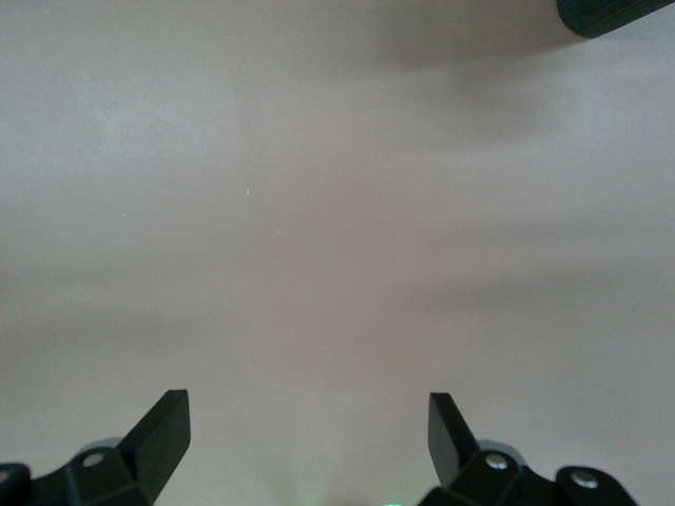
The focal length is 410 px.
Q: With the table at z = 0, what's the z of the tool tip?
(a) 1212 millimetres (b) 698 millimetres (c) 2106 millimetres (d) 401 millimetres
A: d
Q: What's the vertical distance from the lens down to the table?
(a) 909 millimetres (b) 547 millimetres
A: b
